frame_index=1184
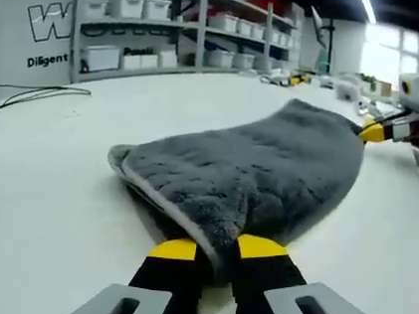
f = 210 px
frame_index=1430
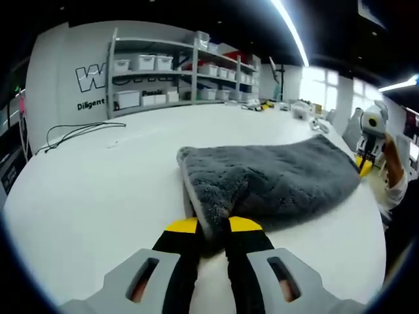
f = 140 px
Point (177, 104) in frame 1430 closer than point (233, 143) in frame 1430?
No
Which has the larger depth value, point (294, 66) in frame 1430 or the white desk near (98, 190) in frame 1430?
Point (294, 66) in frame 1430
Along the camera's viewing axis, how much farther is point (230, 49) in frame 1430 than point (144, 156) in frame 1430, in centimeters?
349.6 cm
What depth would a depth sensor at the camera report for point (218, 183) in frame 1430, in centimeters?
12.6 cm
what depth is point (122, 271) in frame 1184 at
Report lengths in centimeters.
10.9 cm
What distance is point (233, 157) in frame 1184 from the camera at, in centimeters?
18.3 cm
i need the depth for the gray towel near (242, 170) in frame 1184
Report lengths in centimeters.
16.3 cm
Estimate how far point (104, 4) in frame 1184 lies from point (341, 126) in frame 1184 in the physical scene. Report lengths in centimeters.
236.6 cm
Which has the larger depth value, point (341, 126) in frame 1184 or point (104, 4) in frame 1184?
Point (104, 4) in frame 1184
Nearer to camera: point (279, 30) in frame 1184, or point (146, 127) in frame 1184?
Point (146, 127) in frame 1184
